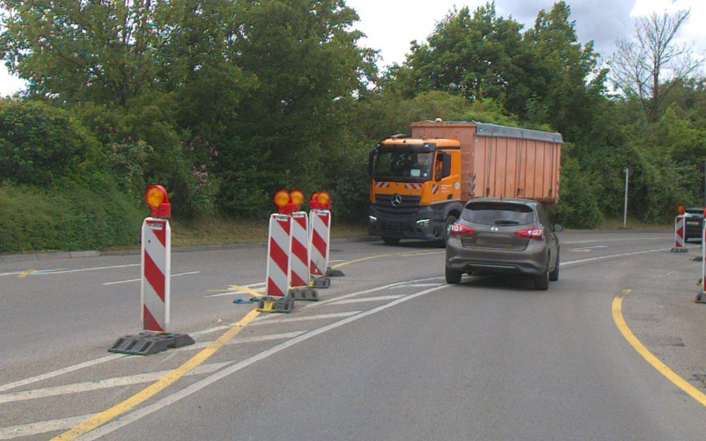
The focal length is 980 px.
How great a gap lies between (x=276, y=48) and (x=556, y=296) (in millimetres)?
16916

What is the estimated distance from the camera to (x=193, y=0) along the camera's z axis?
2692 centimetres

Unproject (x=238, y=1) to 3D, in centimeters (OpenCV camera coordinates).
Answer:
(-348, -634, 2942)

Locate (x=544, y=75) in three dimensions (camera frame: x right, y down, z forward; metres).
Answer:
(10.00, -7.22, 51.17)

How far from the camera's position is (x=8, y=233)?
19133 millimetres

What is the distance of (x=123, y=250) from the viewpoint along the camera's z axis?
861 inches

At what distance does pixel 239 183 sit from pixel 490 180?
8.33 meters

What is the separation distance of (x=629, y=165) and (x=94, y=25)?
3364 centimetres

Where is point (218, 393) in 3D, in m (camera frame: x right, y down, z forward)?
(-0.98, 1.20, 7.15)

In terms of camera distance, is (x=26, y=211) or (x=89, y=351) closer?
(x=89, y=351)

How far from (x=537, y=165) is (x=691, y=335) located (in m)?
24.7

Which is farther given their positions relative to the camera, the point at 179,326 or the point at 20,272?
the point at 20,272

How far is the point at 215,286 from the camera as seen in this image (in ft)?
48.6

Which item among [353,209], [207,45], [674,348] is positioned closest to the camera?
[674,348]

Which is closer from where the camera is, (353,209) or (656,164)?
(353,209)

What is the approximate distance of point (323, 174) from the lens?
35919 mm

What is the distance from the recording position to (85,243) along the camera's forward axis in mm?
21059

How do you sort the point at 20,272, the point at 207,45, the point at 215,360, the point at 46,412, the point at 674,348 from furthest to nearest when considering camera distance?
the point at 207,45
the point at 20,272
the point at 674,348
the point at 215,360
the point at 46,412

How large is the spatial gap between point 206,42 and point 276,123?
134 inches

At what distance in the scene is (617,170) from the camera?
5010cm

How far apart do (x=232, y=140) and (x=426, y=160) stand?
6679 millimetres

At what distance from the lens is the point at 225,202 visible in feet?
97.7

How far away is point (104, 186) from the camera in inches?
887
